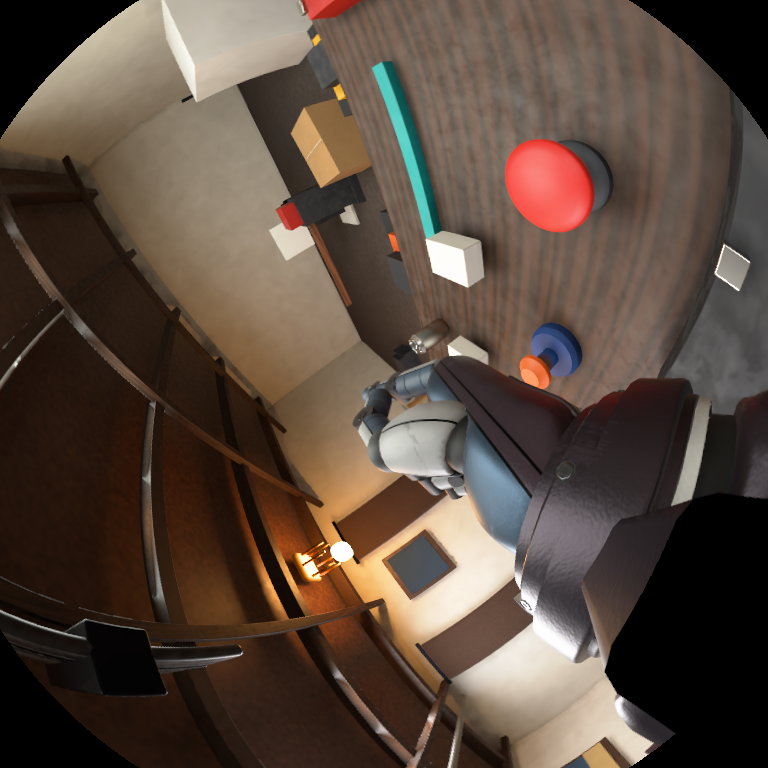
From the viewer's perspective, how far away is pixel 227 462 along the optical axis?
273.0 cm

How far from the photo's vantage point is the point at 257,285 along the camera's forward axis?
416.8 centimetres

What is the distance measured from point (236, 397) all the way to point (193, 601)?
12.892 feet

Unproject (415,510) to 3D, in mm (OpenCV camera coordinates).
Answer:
(419, 1683, 3376)

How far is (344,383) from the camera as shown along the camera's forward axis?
5480 mm

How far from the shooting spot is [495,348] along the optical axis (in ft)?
2.133

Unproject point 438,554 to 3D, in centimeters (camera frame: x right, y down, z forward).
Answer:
(70.4, 220.4, 303.2)

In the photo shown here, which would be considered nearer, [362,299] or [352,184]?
[352,184]

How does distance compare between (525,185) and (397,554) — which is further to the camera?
(397,554)

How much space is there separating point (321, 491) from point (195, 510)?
264.6cm

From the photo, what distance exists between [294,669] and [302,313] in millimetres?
5216

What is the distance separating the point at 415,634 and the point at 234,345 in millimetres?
5433

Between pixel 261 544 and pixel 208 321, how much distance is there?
3.740m

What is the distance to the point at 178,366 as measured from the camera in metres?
2.887

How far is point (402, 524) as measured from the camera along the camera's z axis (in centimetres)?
330.4

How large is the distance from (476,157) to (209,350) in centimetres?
515.5

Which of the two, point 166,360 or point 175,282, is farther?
point 175,282

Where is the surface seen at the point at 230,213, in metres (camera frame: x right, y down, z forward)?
(-2.369, -2.631, 3.203)

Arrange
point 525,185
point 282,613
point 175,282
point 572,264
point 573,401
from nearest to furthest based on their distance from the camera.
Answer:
point 525,185 → point 572,264 → point 573,401 → point 282,613 → point 175,282

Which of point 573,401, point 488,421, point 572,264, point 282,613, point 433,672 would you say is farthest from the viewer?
point 433,672

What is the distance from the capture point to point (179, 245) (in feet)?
9.847

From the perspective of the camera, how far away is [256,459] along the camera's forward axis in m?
3.580

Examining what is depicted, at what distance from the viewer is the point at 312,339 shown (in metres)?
5.433
